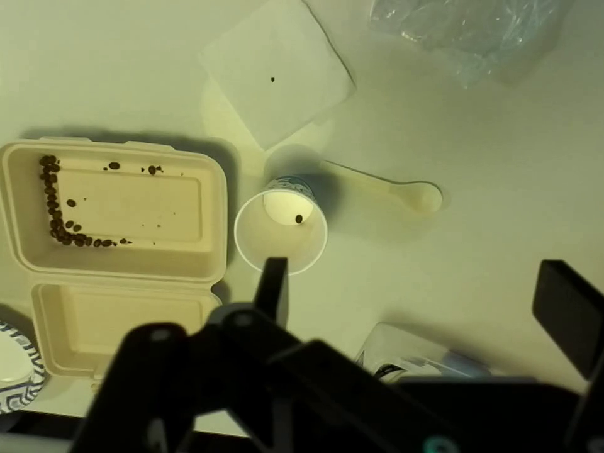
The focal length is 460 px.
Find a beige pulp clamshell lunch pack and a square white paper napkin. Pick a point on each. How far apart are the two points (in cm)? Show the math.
Beige pulp clamshell lunch pack: pixel (126, 274), depth: about 53.1 cm
Square white paper napkin: pixel (283, 78), depth: about 49.0 cm
Difference across the image: about 28.2 cm
Depth difference = 53.1 - 49.0 = 4.1 cm
Distance = sqrt(difference across the image^2 + depth difference^2) = sqrt(28.2^2 + 4.1^2) = 28.5 cm
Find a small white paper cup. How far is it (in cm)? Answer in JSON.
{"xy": [263, 235], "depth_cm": 49.0}
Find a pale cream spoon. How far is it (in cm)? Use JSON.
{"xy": [390, 184], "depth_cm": 53.0}
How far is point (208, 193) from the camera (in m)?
0.534
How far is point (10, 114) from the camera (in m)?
0.506
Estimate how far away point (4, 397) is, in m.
0.617
